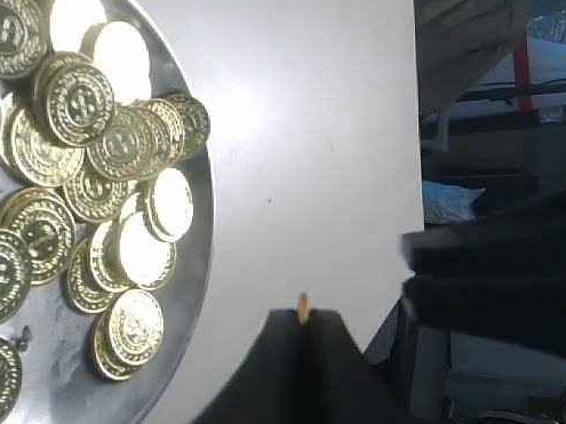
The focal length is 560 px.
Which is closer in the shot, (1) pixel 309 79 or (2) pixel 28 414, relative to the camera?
(2) pixel 28 414

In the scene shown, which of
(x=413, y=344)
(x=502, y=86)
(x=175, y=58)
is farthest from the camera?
(x=502, y=86)

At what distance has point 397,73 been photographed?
0.730 m

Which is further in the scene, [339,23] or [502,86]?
[502,86]

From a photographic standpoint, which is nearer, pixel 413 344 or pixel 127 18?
pixel 127 18

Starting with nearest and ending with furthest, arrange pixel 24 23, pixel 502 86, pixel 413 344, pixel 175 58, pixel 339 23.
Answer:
pixel 24 23, pixel 175 58, pixel 339 23, pixel 413 344, pixel 502 86

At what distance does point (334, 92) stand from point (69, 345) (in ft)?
1.163

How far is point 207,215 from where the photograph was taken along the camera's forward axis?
0.303m

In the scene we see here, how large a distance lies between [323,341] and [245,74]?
29.2 cm

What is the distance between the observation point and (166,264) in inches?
11.18

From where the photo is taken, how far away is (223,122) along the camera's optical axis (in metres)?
0.343

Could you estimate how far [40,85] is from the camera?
0.212 metres

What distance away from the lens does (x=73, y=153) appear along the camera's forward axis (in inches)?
9.11

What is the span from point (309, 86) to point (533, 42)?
75.14 inches

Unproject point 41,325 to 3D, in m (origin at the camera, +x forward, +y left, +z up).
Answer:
(0.224, 0.093, -0.044)

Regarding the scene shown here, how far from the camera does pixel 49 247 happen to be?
224mm

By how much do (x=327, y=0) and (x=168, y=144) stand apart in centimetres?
29.3

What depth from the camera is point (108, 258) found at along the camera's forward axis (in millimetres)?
250

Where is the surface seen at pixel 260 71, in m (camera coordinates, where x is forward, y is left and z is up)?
(0.387, 0.016, 0.097)

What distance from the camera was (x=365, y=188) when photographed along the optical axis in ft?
1.990

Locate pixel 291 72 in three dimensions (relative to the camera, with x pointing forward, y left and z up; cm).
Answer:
(43.1, -0.6, 10.7)

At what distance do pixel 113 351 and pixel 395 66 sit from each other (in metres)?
0.571

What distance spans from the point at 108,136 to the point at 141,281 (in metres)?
0.069
